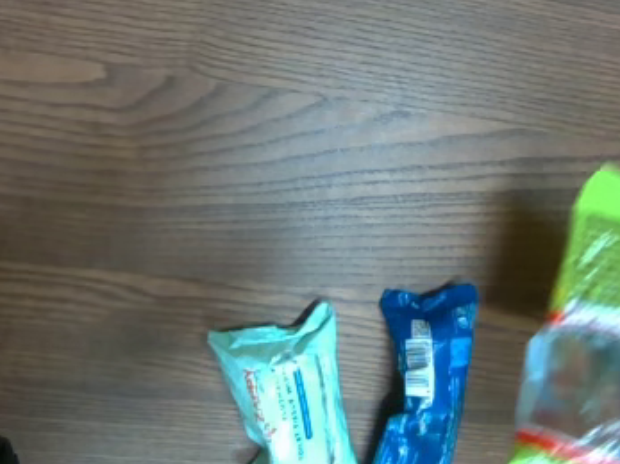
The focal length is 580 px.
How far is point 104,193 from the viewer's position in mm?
352

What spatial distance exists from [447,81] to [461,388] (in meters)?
0.19

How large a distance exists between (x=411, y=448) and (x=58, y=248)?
0.25m

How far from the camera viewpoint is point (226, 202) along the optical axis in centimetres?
36.2

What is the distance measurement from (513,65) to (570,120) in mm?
54

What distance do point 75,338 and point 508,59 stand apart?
0.33 meters

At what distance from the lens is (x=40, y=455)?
1.176 ft

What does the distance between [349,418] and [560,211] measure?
0.653ft

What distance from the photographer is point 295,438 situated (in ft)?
1.11

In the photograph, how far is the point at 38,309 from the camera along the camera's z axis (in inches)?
13.87

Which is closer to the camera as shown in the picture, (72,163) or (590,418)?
(590,418)

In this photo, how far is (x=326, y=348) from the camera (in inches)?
13.79

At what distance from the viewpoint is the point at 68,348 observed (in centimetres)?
35.6

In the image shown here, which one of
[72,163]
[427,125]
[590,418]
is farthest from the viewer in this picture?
[427,125]

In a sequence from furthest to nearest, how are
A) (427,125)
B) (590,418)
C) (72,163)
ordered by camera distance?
(427,125)
(72,163)
(590,418)

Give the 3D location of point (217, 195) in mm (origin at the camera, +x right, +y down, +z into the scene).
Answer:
(-57, -22, 361)

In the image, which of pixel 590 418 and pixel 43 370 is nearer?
pixel 590 418

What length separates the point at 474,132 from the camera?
0.38 metres

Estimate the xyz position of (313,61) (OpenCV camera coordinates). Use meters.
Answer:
(0.002, -0.104, 0.363)

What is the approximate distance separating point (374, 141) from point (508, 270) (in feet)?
0.41

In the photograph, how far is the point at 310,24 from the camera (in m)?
0.36

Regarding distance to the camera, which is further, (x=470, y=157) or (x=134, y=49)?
(x=470, y=157)

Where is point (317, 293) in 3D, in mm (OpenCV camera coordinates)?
(5, 40, 373)
